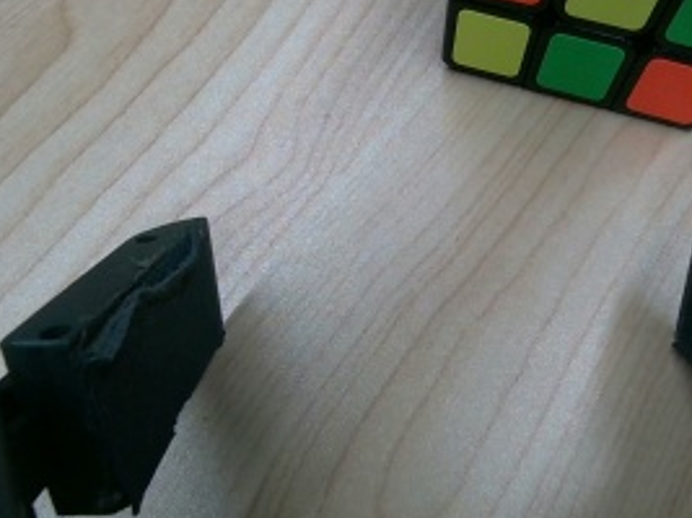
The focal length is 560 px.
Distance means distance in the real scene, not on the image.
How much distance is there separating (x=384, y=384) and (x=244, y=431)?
24 mm

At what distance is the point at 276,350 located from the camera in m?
0.10

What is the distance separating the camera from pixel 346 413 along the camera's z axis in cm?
9.3

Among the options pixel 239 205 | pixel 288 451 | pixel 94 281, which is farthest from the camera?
pixel 239 205

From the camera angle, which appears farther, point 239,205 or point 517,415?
point 239,205

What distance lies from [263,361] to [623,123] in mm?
86

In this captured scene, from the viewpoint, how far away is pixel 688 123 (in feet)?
0.35

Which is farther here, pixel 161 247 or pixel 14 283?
pixel 14 283

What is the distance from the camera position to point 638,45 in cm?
9.8

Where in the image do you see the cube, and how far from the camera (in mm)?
(628, 24), 95 mm

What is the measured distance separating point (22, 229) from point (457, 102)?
0.294 feet

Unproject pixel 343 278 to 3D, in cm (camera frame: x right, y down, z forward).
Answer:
(0.0, 0.4, 10.3)

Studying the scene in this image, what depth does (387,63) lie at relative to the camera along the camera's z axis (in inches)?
4.88

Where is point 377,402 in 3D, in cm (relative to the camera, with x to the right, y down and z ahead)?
(0.5, 2.4, 9.2)

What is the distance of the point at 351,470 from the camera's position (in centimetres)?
8.9

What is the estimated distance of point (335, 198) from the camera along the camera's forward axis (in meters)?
0.11

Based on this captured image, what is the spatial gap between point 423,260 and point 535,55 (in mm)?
48

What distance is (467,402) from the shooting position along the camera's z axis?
91mm
